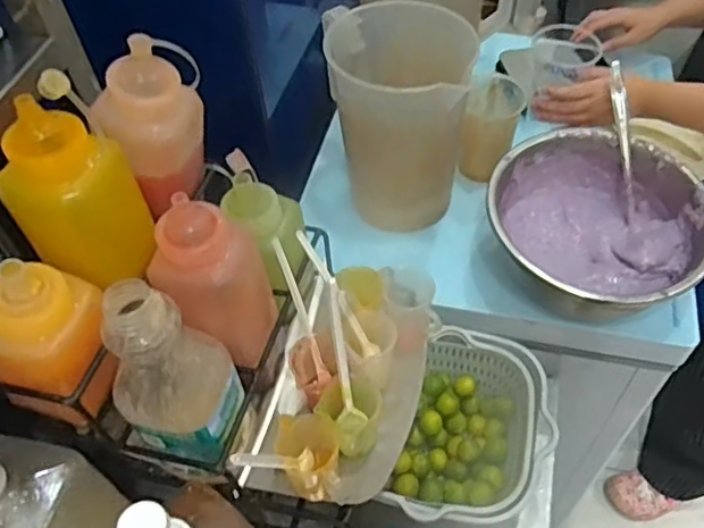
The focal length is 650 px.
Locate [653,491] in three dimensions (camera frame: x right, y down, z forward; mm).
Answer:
(652, 492, 1328)

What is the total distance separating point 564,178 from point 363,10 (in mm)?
335

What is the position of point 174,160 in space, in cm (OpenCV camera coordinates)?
(-15.1, -8.9, 57.7)

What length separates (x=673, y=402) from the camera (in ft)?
4.11

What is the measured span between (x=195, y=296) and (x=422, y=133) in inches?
12.51

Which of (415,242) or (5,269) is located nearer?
(5,269)

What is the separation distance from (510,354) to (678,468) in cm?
87.4

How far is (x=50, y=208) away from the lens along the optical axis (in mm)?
502

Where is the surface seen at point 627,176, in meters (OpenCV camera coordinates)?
(0.353, -0.112, 0.796)

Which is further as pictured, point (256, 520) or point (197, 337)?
point (256, 520)

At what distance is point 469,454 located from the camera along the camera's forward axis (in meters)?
0.69

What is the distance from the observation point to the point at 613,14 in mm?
987

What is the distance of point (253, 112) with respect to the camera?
852mm

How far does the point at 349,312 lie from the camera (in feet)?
2.01

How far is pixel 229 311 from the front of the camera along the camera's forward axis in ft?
1.85

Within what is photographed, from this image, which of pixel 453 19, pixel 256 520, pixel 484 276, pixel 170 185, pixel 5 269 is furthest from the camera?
pixel 484 276

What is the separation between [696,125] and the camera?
2.845 feet

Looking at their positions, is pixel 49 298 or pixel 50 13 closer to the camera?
pixel 49 298

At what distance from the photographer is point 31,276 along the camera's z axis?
482 millimetres

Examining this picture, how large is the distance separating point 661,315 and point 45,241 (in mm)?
653

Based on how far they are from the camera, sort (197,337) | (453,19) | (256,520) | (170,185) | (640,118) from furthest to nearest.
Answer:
(640,118) → (453,19) → (256,520) → (170,185) → (197,337)

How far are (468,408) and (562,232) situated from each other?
0.26 m

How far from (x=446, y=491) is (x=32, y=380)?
0.39 m
